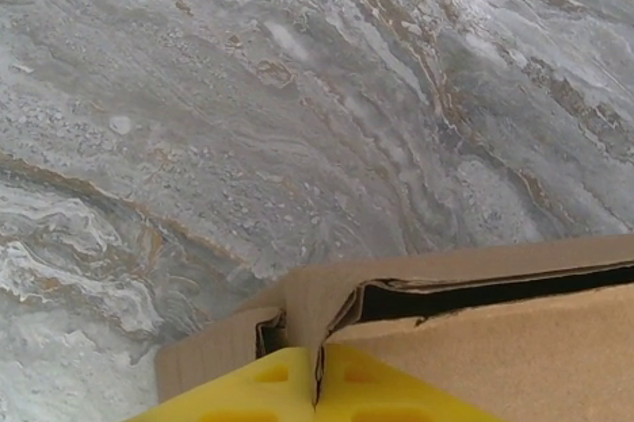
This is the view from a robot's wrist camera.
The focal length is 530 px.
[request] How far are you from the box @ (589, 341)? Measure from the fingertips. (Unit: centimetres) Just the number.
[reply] 7.5
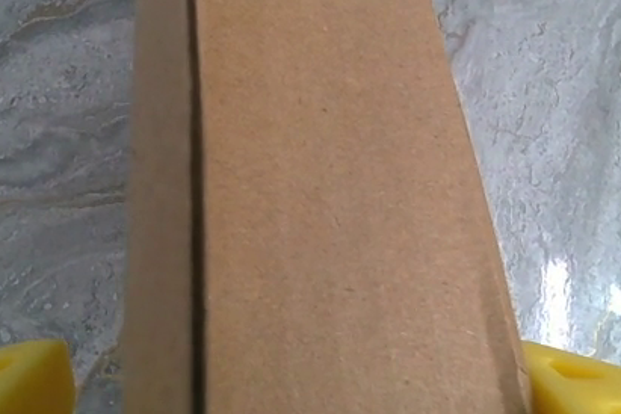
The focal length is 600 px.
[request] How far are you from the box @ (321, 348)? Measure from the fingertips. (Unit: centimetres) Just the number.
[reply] 1.9
